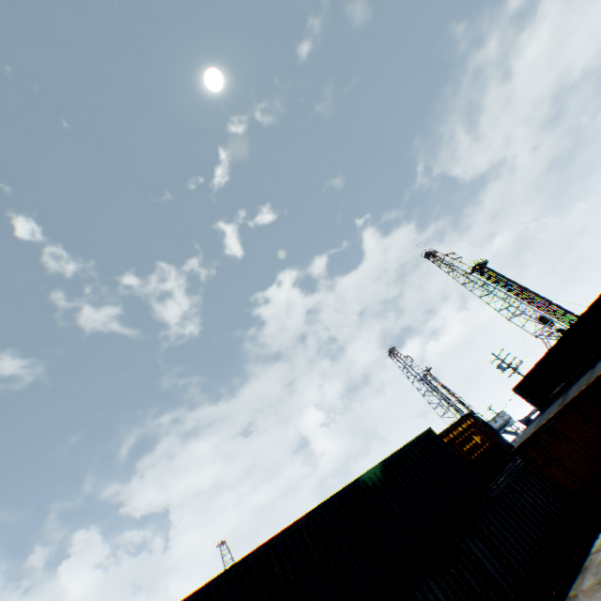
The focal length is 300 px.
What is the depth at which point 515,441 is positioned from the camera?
47.7 metres

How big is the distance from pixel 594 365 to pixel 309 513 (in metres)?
9.89

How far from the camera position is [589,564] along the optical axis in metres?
9.98

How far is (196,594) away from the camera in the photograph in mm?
8148

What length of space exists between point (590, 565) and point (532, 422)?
4794 mm

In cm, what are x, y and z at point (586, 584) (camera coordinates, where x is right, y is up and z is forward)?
(875, -869, 920)

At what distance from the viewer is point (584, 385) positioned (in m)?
8.20

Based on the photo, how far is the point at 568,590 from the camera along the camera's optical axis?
381 inches

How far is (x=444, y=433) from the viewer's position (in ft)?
54.6

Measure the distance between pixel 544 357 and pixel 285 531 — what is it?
2305 cm

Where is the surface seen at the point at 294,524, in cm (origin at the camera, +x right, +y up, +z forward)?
(-20, -732, 982)

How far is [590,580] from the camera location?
9.21m

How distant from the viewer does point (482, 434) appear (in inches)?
671

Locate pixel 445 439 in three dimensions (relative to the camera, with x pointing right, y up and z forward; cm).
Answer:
(790, -759, 1636)

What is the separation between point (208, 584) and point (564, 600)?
11.0 m

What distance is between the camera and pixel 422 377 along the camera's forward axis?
75875mm
